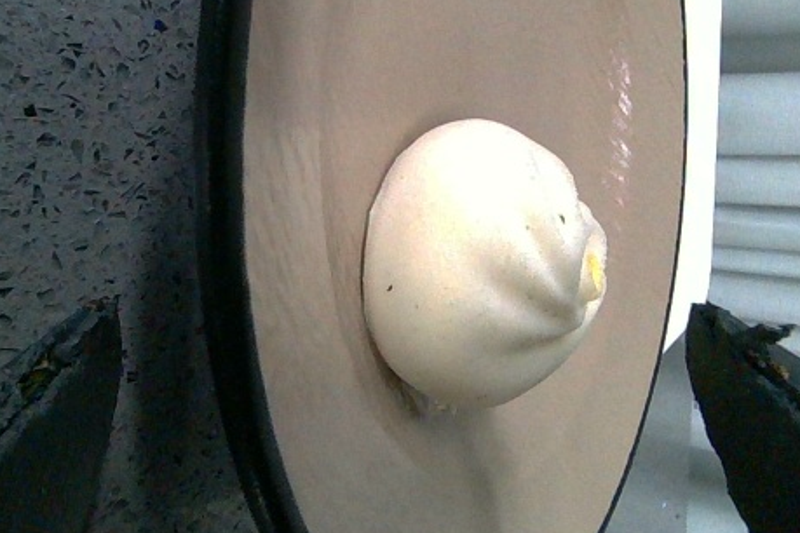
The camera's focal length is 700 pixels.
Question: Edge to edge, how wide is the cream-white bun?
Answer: 4.6 cm

